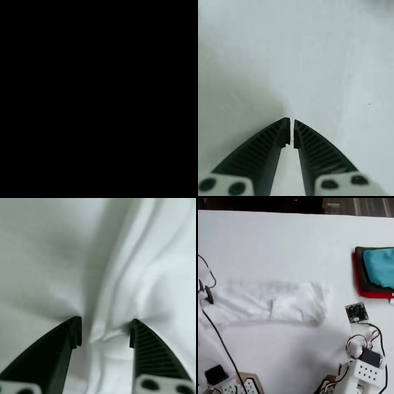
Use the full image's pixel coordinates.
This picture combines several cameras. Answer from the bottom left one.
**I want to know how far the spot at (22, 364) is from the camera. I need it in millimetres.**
Roughly 88 mm

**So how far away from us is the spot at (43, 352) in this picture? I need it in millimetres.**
Roughly 96 mm

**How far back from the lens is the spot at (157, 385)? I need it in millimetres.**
Roughly 79 mm

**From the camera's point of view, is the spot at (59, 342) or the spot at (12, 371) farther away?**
The spot at (59, 342)

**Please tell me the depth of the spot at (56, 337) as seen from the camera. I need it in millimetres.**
Roughly 108 mm

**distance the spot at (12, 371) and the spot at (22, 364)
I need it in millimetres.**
Roughly 5 mm

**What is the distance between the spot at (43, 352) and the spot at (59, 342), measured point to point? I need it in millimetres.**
Roughly 11 mm

